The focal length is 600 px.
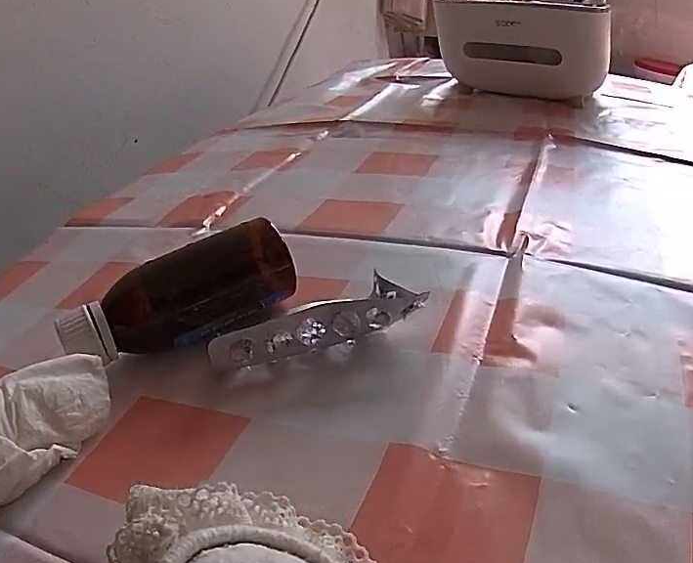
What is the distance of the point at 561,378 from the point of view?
0.236 m

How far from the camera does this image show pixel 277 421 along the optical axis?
0.226 metres

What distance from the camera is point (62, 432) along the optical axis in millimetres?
212

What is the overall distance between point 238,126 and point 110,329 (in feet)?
1.480

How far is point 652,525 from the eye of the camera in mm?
168

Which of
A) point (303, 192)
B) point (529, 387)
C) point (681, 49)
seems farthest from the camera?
point (681, 49)

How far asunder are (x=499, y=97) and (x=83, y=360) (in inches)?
23.21

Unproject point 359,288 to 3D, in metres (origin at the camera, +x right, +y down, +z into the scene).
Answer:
(0.007, 0.004, 0.311)

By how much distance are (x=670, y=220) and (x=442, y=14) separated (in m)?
0.409

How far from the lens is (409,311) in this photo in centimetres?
26.5

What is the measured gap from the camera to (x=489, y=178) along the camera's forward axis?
0.439m

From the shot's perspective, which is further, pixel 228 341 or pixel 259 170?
pixel 259 170

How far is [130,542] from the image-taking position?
0.319ft

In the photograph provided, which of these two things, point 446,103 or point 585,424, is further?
point 446,103

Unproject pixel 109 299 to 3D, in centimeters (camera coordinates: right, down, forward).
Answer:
(-10.7, 0.5, 26.1)

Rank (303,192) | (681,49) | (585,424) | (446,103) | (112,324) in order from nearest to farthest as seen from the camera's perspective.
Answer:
(585,424)
(112,324)
(303,192)
(446,103)
(681,49)

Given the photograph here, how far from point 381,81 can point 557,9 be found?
0.267m

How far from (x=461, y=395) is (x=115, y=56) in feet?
2.296

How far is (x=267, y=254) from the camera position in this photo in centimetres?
27.7

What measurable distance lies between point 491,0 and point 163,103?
1.543 ft

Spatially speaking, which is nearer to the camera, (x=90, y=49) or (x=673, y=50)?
(x=90, y=49)

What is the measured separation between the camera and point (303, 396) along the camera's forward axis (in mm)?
238

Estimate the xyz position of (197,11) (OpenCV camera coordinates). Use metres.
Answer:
(-0.211, -0.441, 0.869)
